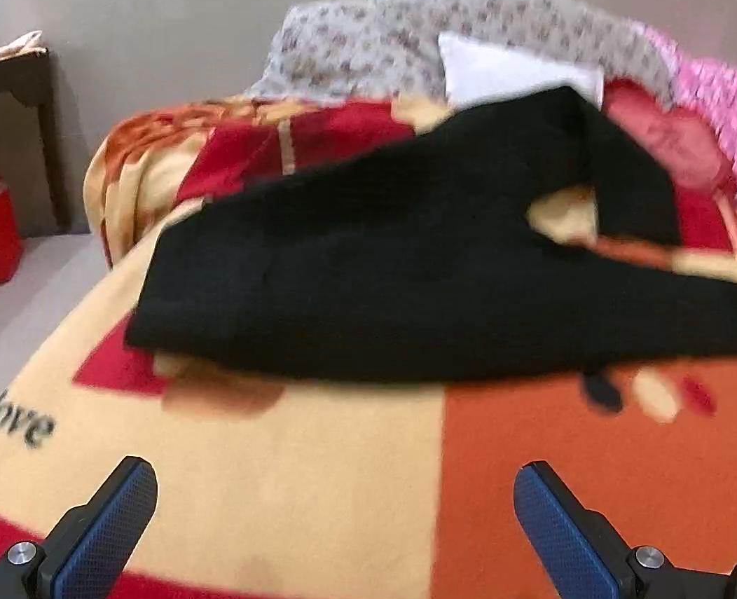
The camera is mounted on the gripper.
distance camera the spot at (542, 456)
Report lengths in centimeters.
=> 16.8 centimeters
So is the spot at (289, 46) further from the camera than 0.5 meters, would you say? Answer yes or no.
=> yes
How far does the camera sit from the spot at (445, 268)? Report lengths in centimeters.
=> 26.4 centimeters
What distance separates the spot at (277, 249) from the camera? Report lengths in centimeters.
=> 27.2 centimeters
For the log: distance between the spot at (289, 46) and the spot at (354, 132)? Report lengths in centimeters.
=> 71.3 centimeters
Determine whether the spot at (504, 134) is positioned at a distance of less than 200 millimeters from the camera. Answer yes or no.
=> no
